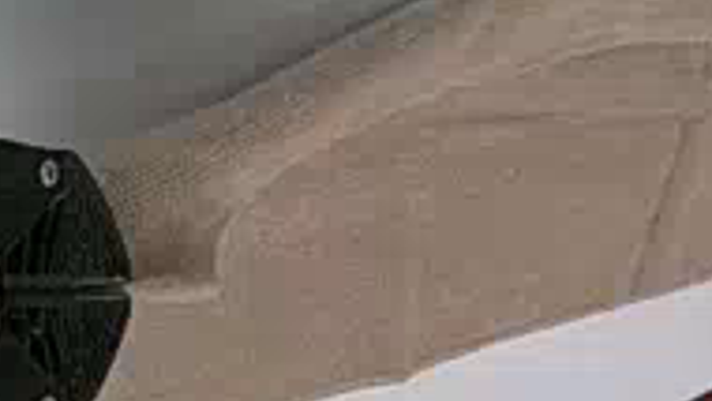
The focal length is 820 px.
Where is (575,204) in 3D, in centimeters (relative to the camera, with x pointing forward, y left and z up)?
(47.7, -13.0, -0.2)

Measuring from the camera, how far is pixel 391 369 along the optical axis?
1.554 feet

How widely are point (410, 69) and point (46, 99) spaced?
0.474 ft

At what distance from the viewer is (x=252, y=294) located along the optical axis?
408 millimetres

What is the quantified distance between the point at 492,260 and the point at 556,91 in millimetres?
106

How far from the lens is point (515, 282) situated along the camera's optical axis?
0.490 meters

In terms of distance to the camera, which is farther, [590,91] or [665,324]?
[665,324]

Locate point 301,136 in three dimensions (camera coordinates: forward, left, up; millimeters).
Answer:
(345, 22, 26)

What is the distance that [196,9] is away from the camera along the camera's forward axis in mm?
313

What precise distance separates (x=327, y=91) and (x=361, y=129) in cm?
3.7

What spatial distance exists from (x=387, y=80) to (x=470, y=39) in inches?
1.64

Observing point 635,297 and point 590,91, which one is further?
point 635,297

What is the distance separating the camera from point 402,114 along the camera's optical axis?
0.382 m

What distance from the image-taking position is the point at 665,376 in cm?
67.8

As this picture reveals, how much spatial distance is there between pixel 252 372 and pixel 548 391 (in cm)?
26.9

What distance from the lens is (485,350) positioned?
1.753 ft

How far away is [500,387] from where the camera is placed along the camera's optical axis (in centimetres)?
56.8

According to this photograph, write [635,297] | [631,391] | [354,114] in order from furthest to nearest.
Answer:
[631,391] → [635,297] → [354,114]

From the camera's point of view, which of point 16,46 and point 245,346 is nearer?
point 16,46

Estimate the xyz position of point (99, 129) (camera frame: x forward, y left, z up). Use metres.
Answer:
(0.322, 0.098, 0.027)

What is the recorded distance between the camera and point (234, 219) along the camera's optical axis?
37.5cm

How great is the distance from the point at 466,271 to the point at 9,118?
0.259 m

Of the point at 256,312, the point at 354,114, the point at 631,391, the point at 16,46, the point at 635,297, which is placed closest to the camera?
the point at 16,46
